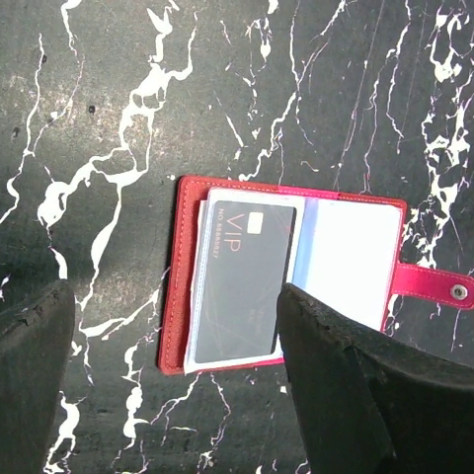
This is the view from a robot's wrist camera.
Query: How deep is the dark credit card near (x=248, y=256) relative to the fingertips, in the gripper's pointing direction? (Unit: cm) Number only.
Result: 5.5
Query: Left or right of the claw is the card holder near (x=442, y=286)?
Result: right
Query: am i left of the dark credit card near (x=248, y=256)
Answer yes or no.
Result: Yes.
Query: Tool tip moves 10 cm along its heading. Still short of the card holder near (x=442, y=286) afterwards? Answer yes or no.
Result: No.
